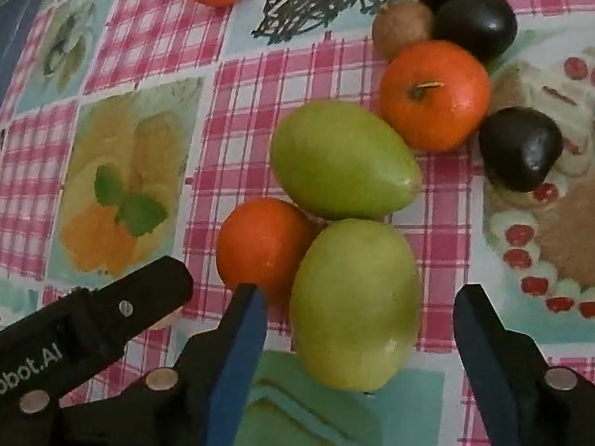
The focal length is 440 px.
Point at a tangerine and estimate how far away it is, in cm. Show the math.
Position in the image: (431, 89)
Edge pixels: (394, 58), (475, 131)
Span in the image = √((475 − 394)² + (131 − 58)²) = 109 px
Physical span ≈ 3.5 cm
Depth = focal length × physical span ÷ span in the image = 440 × 3.5 ÷ 109 = 14.1 cm
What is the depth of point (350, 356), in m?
0.111
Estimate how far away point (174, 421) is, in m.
0.066
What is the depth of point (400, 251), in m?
0.120
